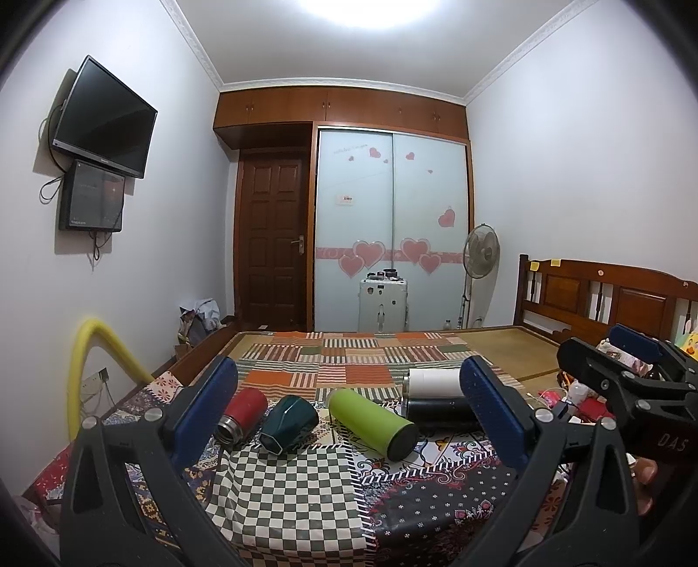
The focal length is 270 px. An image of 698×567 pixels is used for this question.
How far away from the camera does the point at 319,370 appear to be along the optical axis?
1038 mm

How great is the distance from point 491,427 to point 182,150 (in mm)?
2243

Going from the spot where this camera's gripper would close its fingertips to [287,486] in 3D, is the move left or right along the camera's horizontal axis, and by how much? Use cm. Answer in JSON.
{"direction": "left", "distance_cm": 7.9}

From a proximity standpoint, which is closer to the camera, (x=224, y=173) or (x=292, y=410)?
(x=292, y=410)

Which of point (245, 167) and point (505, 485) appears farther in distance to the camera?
point (245, 167)

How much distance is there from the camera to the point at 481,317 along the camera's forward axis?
220.8 centimetres

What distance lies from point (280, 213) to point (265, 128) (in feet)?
3.112

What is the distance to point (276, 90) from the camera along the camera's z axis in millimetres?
2021

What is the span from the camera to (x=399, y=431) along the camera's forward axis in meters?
0.311

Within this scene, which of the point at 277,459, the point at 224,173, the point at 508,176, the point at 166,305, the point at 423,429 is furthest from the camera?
the point at 224,173

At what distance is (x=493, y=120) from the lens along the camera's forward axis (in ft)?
5.831

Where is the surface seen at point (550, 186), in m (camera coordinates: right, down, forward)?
(1.285, -0.610, 1.281)

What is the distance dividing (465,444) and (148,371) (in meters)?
1.694

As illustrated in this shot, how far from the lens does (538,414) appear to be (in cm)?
6.3

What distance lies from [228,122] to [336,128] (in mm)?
1042

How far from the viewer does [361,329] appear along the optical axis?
2041 mm

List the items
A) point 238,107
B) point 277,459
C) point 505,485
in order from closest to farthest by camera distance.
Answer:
point 505,485, point 277,459, point 238,107

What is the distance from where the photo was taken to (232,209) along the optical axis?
107.19 inches

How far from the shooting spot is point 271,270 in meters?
2.859

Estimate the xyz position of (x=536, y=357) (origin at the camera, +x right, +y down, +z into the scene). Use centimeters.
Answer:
(94.3, 38.4, 107.5)

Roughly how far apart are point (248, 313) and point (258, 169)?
1.646m

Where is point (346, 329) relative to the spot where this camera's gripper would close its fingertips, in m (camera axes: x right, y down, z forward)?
(-0.030, 0.393, 2.237)

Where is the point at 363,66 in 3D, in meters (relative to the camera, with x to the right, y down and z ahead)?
(0.120, -1.890, 1.800)

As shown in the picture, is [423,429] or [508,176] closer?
[423,429]

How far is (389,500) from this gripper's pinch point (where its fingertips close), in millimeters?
258

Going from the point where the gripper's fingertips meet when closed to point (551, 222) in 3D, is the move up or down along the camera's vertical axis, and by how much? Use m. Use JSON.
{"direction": "up", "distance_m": 0.407}

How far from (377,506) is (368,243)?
217.0cm
